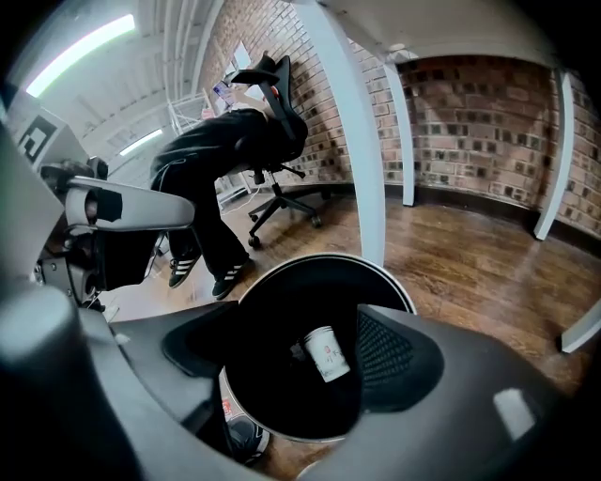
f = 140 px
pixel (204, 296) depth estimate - 55.1 centimeters
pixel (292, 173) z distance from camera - 118.9 centimeters
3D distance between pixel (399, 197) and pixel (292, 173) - 88.3 centimeters
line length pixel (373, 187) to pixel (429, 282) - 32.2 centimeters
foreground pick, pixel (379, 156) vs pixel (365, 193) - pixel (379, 156)
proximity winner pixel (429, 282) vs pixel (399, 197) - pixel (429, 282)
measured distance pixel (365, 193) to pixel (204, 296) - 74.5 centimeters
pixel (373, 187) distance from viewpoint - 24.8 centimeters
